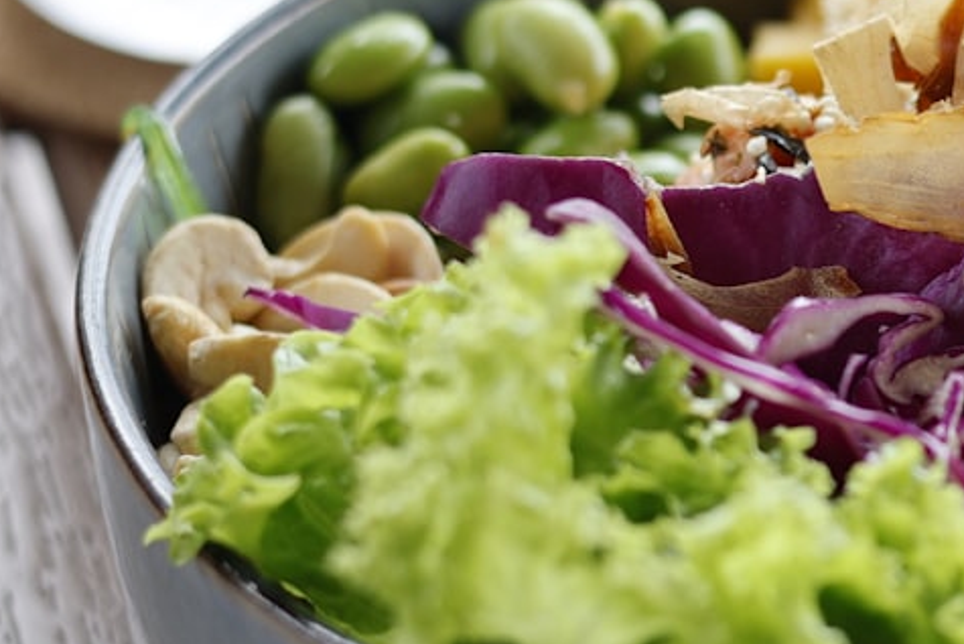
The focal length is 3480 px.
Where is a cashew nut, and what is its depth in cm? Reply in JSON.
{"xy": [199, 285], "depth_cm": 45.7}
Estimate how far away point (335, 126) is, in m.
0.504
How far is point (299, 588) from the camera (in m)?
0.378
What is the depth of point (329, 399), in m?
0.377
